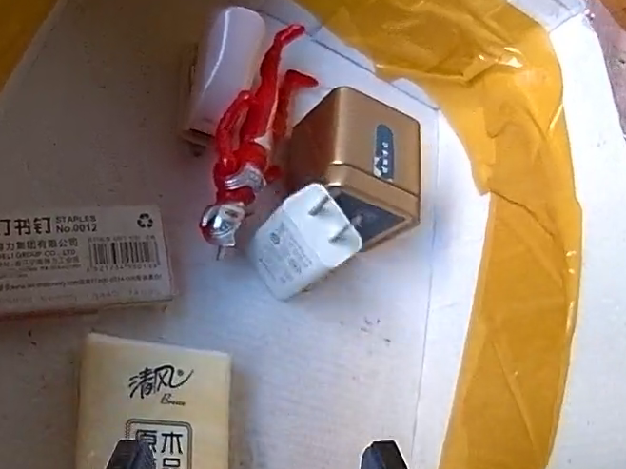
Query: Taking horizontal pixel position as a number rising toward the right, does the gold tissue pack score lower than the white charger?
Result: yes
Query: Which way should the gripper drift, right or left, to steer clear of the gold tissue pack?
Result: right
